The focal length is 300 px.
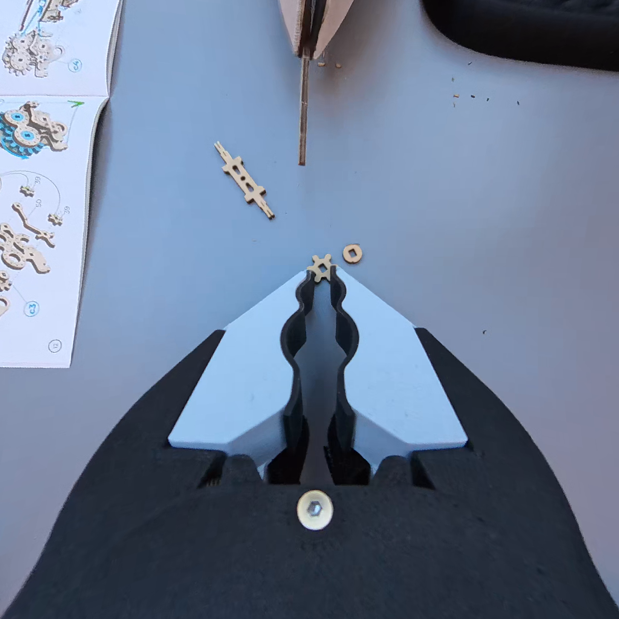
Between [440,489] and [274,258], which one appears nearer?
[440,489]

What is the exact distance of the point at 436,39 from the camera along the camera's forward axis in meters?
0.17

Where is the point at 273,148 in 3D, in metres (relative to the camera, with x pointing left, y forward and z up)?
(0.019, 0.168, 0.091)

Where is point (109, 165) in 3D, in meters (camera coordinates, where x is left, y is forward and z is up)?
(0.110, 0.171, 0.080)

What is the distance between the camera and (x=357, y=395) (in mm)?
74

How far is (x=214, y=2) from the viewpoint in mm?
182

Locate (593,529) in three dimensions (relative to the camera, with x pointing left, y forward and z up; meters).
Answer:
(-0.128, 0.134, -0.098)

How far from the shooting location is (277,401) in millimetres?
74

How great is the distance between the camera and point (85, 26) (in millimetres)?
180

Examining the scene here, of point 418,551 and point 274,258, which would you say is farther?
point 274,258

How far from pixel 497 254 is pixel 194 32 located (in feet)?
0.72

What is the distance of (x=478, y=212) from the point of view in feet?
0.51

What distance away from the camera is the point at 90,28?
7.09 inches

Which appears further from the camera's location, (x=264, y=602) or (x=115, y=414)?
(x=115, y=414)

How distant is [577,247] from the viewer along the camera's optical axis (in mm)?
151

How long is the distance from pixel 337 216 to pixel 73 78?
172mm

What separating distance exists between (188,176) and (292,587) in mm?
179

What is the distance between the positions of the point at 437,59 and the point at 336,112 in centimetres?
6.9

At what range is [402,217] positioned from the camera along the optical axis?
6.24 inches

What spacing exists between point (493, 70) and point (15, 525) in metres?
0.34

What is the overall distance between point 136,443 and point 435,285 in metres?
0.14
